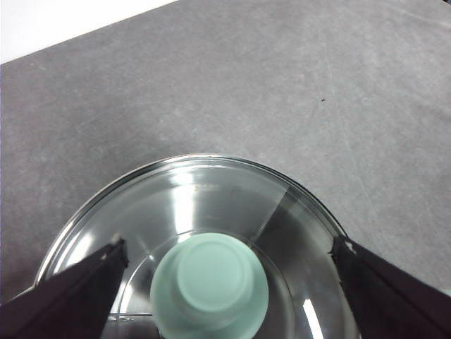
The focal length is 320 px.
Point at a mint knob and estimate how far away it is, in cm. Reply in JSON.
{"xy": [209, 282], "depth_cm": 11.7}
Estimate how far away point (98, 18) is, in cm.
45.4
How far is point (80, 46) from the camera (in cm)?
44.1
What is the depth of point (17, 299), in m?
0.081
